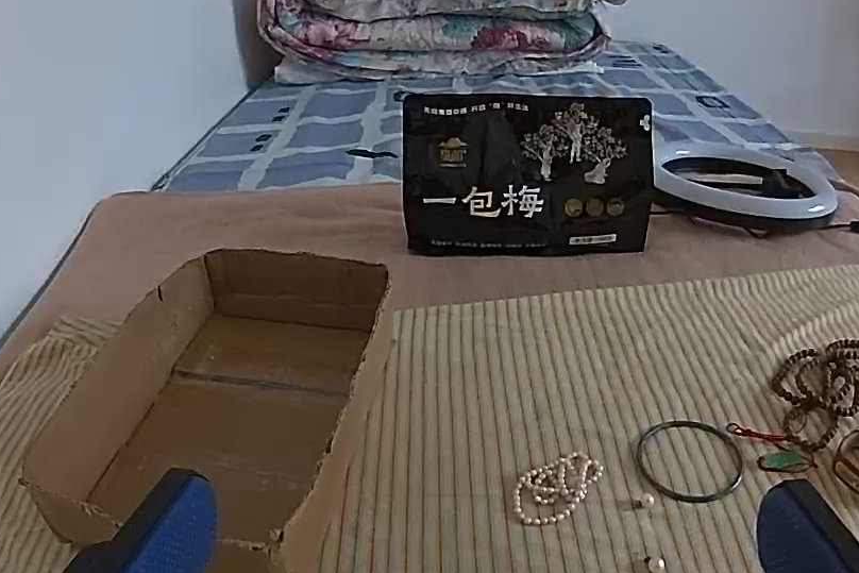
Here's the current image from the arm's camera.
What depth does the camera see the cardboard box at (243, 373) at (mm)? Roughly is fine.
453
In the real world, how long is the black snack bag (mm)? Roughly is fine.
234
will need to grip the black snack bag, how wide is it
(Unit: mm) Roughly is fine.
149
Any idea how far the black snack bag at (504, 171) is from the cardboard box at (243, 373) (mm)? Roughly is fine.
298
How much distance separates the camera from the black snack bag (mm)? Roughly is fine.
600
